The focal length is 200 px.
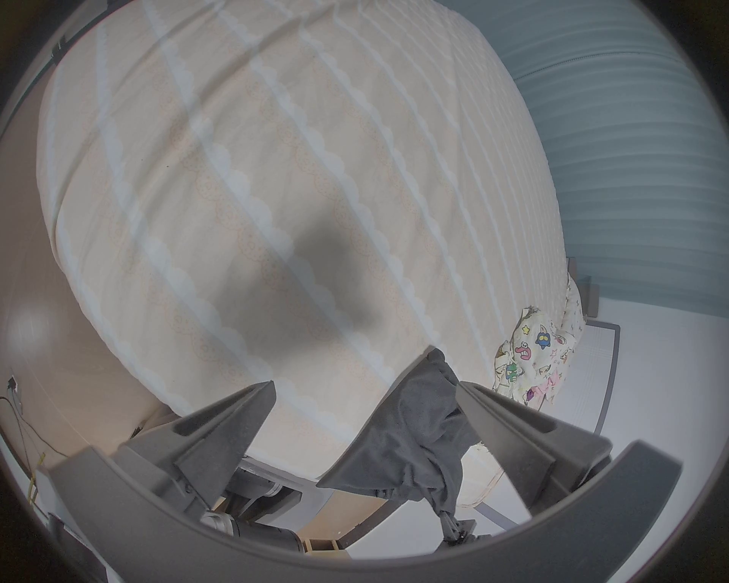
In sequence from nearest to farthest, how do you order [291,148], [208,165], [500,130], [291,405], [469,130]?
[208,165], [291,148], [291,405], [469,130], [500,130]

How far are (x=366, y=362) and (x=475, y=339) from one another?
21.6cm

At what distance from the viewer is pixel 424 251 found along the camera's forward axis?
0.22 m

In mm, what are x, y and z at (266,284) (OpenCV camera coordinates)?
(-72, -5, 138)

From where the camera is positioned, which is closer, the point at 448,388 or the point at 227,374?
the point at 227,374

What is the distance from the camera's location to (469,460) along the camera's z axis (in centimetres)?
40.6

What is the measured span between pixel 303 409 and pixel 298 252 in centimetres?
14.0

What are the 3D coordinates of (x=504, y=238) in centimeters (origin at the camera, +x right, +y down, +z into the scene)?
(27.9, -10.4, 32.9)

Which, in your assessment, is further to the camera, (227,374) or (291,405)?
(291,405)

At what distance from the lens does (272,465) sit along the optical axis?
0.15m

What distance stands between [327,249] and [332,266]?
1.5 cm

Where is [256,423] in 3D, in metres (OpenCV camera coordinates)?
(-0.047, 0.058, 0.071)

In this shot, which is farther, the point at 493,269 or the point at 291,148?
the point at 493,269

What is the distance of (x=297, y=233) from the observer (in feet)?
0.48

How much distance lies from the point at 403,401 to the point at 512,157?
58.4cm

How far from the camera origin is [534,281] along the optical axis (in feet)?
1.52

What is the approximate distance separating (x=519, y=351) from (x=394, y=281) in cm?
40.2

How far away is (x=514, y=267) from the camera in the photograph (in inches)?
14.42

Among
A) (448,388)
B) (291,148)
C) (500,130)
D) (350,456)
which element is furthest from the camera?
(500,130)

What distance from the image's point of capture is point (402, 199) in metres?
0.19

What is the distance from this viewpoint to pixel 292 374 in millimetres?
154

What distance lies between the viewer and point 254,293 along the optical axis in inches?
5.29

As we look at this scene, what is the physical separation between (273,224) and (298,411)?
0.16 metres
